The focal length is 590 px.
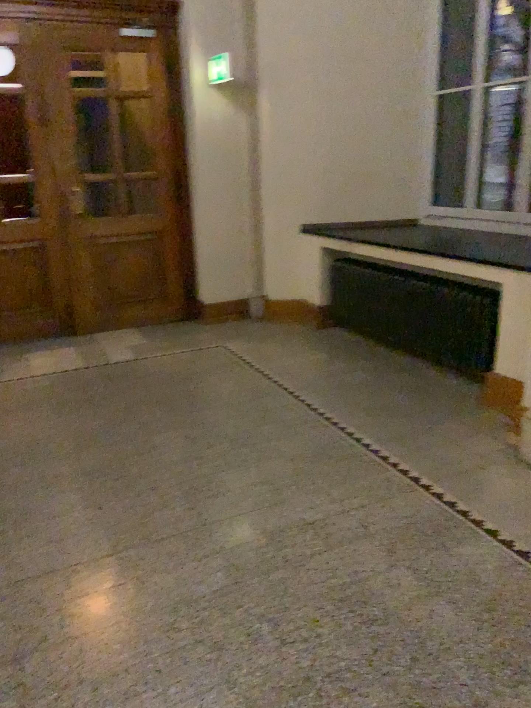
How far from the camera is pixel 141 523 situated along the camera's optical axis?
8.51 feet

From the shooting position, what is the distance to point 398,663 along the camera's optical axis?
1.83 m

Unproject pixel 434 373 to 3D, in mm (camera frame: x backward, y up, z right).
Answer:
(-4242, -195, 1223)

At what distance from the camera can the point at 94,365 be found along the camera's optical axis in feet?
15.2

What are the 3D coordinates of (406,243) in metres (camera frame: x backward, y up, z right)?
(-4.65, 0.81, 1.12)

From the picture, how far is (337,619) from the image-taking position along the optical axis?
2010 millimetres

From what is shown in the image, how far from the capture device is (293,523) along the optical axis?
8.40 ft

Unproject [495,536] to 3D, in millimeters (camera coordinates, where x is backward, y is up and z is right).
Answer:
(-2408, -778, 943)

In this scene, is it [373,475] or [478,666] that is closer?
[478,666]

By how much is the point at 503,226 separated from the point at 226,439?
10.3 ft

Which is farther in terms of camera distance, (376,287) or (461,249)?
(376,287)

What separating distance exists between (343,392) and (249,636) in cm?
218

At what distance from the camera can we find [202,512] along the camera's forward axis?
105 inches

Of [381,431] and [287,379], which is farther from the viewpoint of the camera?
[287,379]

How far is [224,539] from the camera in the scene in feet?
8.09

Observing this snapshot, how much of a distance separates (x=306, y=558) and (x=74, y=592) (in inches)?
34.8

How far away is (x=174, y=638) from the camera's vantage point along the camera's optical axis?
6.40ft

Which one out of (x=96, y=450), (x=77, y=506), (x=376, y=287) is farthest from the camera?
(x=376, y=287)

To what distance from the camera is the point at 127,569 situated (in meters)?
2.29

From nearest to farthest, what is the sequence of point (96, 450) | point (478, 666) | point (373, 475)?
point (478, 666) → point (373, 475) → point (96, 450)

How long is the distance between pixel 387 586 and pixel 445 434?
4.41 feet

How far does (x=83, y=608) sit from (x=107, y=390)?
216cm

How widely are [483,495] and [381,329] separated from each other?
7.70 feet
